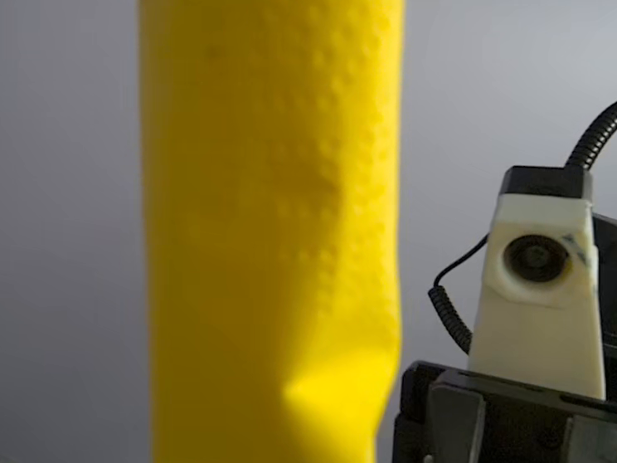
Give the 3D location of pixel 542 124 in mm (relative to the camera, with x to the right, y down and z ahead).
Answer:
(266, -117, 665)

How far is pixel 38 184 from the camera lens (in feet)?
2.332

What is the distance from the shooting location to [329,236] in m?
0.053

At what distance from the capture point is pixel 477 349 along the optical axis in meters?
0.234

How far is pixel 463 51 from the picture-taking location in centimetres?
66.0

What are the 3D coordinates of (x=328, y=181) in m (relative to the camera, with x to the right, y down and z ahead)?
(0.002, -0.004, 0.052)

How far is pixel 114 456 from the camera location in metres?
0.740

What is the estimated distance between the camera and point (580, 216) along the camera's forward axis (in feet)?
0.654

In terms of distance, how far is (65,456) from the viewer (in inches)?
29.38

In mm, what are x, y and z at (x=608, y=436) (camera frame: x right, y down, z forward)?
(96, 61, 193)

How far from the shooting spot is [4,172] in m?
0.713

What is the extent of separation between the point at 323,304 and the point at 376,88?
0.020m

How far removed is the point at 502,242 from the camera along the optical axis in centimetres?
21.2
